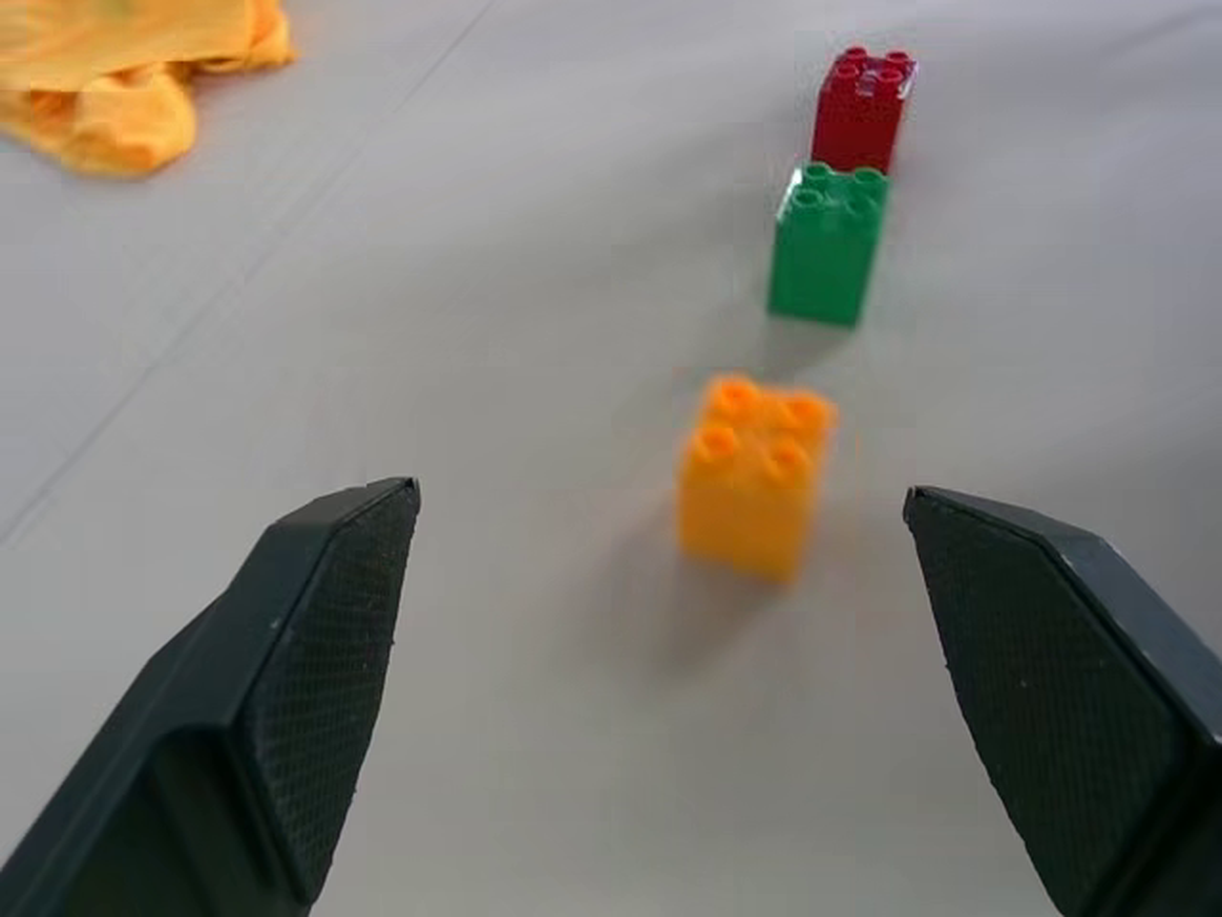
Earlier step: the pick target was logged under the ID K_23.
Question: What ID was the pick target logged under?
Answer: K_23

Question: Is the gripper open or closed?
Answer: The gripper is open.

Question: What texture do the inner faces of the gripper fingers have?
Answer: They have a fine grid-like texture.

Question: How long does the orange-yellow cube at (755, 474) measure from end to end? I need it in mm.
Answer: 47 mm

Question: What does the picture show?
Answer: A dark two-fingered gripper is over a pale surface with orange, green and red toy bricks and an orange cloth in the corner.

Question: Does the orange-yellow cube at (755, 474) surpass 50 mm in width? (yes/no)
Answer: no

